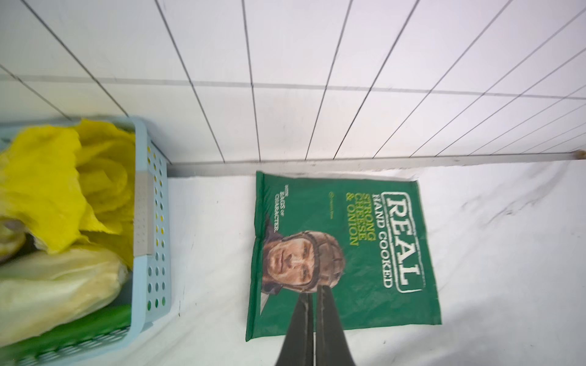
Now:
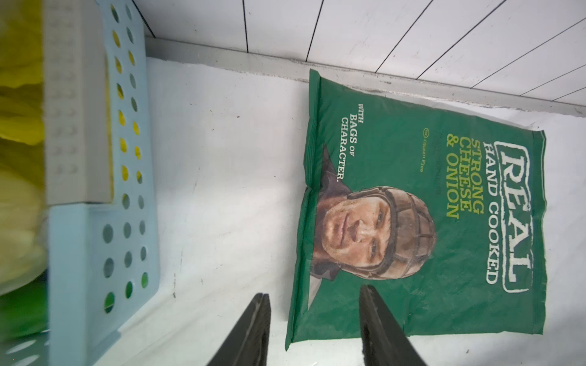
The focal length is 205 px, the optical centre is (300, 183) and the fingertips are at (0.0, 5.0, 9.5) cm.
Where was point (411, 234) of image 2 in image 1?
[328, 259]
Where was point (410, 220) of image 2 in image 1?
[326, 250]
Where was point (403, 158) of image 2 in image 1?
[317, 212]
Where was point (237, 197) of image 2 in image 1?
[217, 249]
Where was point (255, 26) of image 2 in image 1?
[224, 147]
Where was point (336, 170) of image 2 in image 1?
[273, 225]
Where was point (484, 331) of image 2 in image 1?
[391, 324]
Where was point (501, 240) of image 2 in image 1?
[391, 256]
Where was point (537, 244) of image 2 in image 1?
[424, 256]
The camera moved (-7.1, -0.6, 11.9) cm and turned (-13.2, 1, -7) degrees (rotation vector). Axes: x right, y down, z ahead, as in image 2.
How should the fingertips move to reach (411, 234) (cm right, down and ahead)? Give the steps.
Same point in image 1: (328, 259)
Lens distortion: small
Without the rotation = (328, 259) rotated by (13.2, -1, 7) degrees = (317, 211)
Disparity in x = 317 − 411 = -94 px
Pixels from centre = 317 − 300 = 17 px
Depth = (focal length × move right − pixels from centre × move ahead) ÷ disparity = (205 × (-7.1) − 17 × 11.9) ÷ (-94) = (-1455.5 − 202.3) ÷ (-94) = -1657.8 ÷ (-94) = 17.6 cm
Right of the camera ≈ 9.5 cm
Down from the camera ≈ 4.1 cm
Offset = (right, down, depth) − fingertips = (9.5, 4.1, 17.6) − (0.0, 5.0, 9.5) = (9.5, -0.9, 8.1) cm
Between the fingers? no
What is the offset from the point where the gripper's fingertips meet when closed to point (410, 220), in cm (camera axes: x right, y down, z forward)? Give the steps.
Same point in image 1: (326, 250)
Lens distortion: small
Without the rotation = (326, 250) rotated by (13.2, -1, 7) degrees = (316, 203)
Disparity in x = 316 − 410 = -94 px
Pixels from centre = 316 − 300 = 16 px
Depth = (focal length × move right − pixels from centre × move ahead) ÷ disparity = (205 × (-7.1) − 16 × 11.9) ÷ (-94) = (-1455.5 − 190.4) ÷ (-94) = -1645.9 ÷ (-94) = 17.5 cm
Right of the camera ≈ 9.3 cm
Down from the camera ≈ 3.0 cm
Offset = (right, down, depth) − fingertips = (9.3, 3.0, 17.5) − (0.0, 5.0, 9.5) = (9.3, -2.0, 8.0) cm
Between the fingers? no
